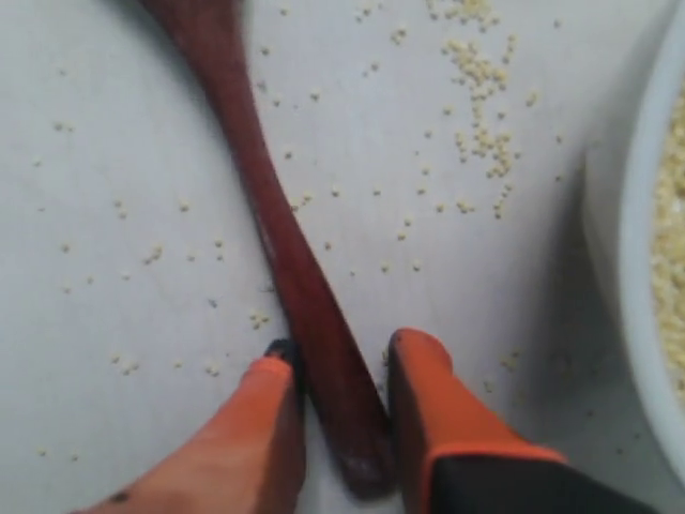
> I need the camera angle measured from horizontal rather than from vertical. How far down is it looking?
76 deg
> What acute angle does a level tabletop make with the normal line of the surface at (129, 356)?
90 deg
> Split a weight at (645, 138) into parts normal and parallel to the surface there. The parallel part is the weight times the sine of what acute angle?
9 deg
